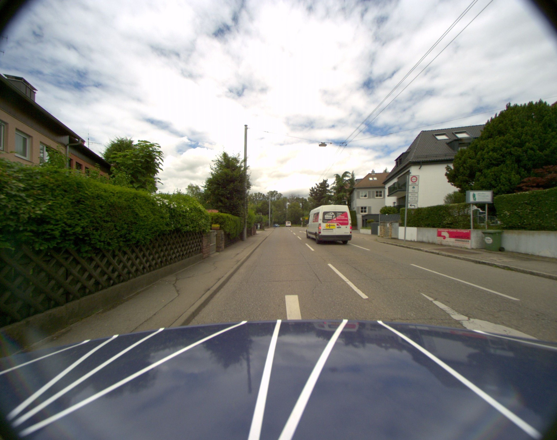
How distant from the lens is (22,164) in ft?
27.0

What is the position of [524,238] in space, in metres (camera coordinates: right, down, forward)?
(9.82, 0.65, 7.86)

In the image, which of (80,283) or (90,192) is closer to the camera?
(80,283)

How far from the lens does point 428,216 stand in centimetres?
1209

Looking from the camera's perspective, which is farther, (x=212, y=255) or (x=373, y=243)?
(x=373, y=243)

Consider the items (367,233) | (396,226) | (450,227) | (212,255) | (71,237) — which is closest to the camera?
(71,237)

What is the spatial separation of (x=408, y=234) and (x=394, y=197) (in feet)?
48.7

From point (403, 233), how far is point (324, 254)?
9667 millimetres

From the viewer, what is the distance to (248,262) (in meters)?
7.93

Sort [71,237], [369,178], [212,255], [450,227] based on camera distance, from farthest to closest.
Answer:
[369,178]
[450,227]
[212,255]
[71,237]

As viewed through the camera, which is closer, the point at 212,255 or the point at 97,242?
the point at 97,242

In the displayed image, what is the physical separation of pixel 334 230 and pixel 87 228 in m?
10.1

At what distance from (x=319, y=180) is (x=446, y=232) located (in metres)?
44.8

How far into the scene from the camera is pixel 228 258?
325 inches

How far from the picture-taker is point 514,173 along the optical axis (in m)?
8.89

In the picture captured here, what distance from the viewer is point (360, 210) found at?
37175mm

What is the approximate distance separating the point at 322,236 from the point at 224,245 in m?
5.37

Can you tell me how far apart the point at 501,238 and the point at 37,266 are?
14.0m

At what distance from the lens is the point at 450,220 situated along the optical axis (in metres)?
10.9

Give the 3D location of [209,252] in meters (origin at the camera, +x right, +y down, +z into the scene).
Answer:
(-2.82, 1.22, 7.84)

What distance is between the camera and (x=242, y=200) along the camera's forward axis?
13426mm

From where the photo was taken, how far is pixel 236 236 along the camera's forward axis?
11.8m

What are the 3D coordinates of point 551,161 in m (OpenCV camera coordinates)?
(12.26, -2.75, 8.82)
